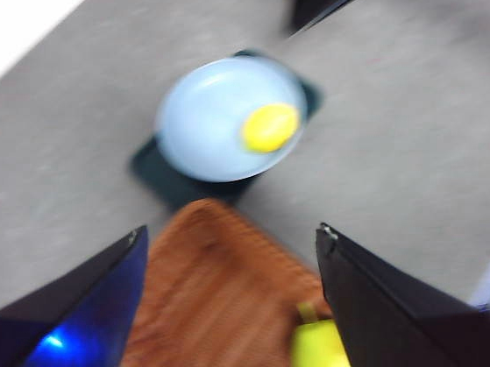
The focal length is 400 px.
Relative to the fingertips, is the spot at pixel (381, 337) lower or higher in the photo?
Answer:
lower
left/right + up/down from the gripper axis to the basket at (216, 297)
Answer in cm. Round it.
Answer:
left: 2 cm, then down: 25 cm
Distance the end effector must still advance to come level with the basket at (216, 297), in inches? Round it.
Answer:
11 in
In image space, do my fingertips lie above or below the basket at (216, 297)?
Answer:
above
